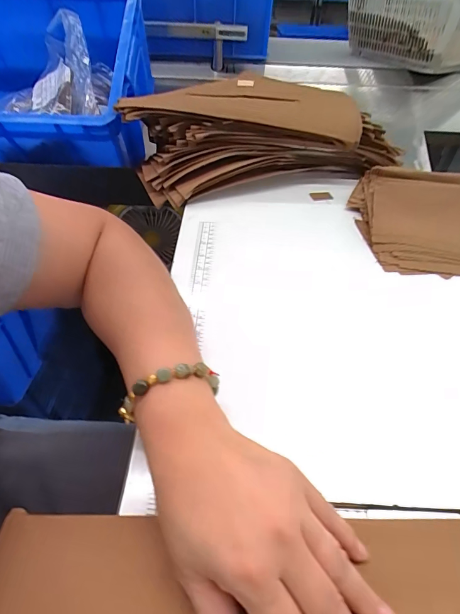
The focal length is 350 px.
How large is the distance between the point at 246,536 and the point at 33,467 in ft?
0.86

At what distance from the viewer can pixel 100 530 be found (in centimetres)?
22.1

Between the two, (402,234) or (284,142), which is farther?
(284,142)

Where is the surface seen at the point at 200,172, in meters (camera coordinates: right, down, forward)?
(-0.043, -0.196, 0.517)

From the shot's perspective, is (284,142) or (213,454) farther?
(284,142)

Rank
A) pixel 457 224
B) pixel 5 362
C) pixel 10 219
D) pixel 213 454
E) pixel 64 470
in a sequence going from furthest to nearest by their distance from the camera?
1. pixel 5 362
2. pixel 457 224
3. pixel 64 470
4. pixel 10 219
5. pixel 213 454

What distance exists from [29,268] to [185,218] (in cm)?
25.7

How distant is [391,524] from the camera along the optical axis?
23.2 centimetres

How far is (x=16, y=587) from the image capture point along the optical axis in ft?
0.69

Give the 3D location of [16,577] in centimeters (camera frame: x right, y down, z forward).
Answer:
(-13.1, 16.6, 21.3)

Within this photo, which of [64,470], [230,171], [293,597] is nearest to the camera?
[293,597]

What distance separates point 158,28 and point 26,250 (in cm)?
79.0

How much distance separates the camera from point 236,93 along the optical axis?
0.56 metres

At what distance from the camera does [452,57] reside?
81.3 cm

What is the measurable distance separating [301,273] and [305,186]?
0.14 m

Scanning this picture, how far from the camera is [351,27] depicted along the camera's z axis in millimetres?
918

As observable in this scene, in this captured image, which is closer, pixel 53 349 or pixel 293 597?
pixel 293 597

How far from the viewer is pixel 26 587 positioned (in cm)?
20.9

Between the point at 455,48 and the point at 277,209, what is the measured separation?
2.243 feet

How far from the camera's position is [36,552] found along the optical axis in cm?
21.8

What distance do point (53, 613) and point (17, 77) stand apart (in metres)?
0.97

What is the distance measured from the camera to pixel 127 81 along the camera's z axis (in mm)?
581

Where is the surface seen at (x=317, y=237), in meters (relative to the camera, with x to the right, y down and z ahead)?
(0.135, -0.107, 0.548)
